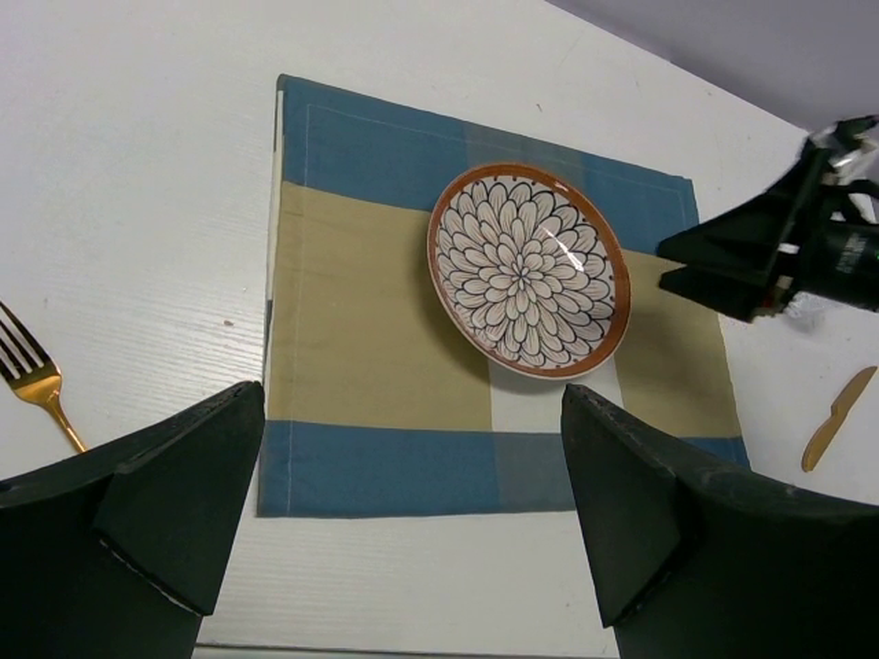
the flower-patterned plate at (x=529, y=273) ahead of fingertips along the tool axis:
28.1 cm
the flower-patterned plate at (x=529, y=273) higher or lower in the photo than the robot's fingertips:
higher
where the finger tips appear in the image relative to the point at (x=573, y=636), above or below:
above
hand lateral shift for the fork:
24.7 cm to the left
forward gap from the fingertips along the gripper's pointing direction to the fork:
11.1 cm
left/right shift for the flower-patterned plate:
9.7 cm to the right
